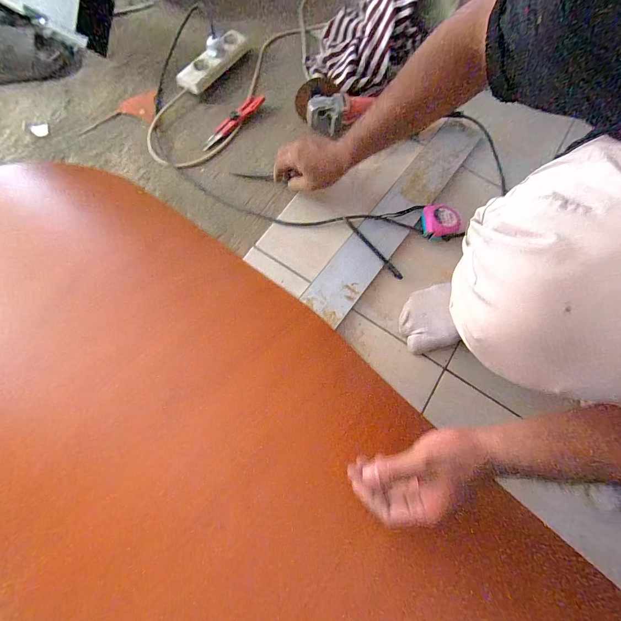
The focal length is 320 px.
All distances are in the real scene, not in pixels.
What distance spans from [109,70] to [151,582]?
97.0 cm

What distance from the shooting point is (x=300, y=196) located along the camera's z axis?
0.599 meters

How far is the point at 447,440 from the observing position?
0.310 meters

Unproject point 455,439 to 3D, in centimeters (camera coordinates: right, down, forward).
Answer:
(14.3, 12.6, 31.0)

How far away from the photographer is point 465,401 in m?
0.507

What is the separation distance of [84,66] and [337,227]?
2.259ft

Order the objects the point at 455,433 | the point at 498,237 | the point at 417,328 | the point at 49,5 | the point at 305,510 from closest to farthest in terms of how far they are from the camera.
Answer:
1. the point at 498,237
2. the point at 455,433
3. the point at 305,510
4. the point at 417,328
5. the point at 49,5

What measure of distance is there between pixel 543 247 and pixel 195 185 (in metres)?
0.617

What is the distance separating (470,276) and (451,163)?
50.8cm

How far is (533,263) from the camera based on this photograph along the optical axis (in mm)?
180

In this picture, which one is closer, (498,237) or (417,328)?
(498,237)

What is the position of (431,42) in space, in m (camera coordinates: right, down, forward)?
(0.141, -0.313, 0.368)

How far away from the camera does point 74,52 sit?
0.683 meters

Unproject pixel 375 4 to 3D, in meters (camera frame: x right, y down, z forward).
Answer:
(0.136, -0.637, 0.657)

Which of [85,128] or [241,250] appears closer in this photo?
[241,250]

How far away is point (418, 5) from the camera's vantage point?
643 mm

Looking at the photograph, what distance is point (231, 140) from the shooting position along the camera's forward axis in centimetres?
65.9

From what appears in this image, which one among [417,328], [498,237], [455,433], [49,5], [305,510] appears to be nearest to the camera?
[498,237]

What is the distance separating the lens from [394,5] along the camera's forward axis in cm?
64.4

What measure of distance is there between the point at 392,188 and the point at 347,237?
0.142 meters

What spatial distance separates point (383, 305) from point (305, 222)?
209 mm

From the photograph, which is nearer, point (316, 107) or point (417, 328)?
point (417, 328)

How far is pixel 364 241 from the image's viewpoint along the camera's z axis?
22.74 inches
